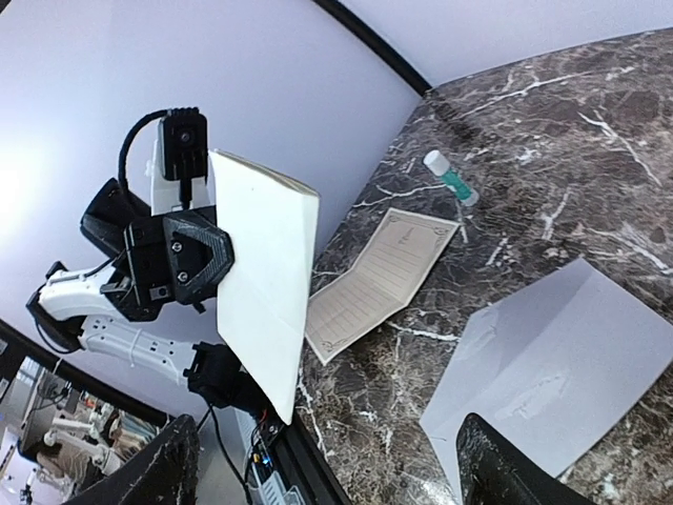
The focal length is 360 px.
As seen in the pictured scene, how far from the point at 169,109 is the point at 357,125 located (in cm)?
61.2

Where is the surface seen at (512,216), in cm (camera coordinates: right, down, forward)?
(21.4, -4.3, 37.7)

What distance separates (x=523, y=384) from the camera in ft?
0.858

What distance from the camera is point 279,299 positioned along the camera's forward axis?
0.162 meters

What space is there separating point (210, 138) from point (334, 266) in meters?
0.355

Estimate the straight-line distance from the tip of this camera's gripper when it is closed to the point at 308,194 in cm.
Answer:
8.5

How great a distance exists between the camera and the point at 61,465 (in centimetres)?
206.3

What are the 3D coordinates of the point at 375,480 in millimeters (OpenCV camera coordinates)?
(51, 235, 321)

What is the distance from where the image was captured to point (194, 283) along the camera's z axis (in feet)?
0.737

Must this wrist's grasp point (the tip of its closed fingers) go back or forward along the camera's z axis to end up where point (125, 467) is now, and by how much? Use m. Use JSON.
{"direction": "back", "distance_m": 0.031}

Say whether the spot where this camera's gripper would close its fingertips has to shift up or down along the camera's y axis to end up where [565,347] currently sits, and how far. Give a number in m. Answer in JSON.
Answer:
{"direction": "down", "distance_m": 0.026}

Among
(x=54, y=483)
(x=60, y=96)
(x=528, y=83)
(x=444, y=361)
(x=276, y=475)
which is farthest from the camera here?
(x=54, y=483)

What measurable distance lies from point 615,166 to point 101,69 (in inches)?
33.47

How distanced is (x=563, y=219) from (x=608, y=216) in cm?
5.2

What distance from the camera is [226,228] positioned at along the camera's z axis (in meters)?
0.197

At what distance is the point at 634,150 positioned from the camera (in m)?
0.266

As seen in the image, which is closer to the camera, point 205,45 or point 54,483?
point 205,45

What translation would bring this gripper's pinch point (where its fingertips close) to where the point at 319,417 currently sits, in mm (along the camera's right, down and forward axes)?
(-11, 170, 362)

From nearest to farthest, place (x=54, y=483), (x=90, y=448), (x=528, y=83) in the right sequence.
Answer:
1. (x=528, y=83)
2. (x=90, y=448)
3. (x=54, y=483)

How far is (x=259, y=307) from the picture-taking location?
18.0cm

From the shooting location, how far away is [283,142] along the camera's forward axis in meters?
0.730

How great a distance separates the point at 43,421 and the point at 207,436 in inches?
23.06

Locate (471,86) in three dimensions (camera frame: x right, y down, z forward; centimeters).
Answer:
(28.5, -32.8, 62.0)

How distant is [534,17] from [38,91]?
93.7cm

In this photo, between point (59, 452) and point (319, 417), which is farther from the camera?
point (59, 452)

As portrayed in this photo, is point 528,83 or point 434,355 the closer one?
point 434,355

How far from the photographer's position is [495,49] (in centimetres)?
56.8
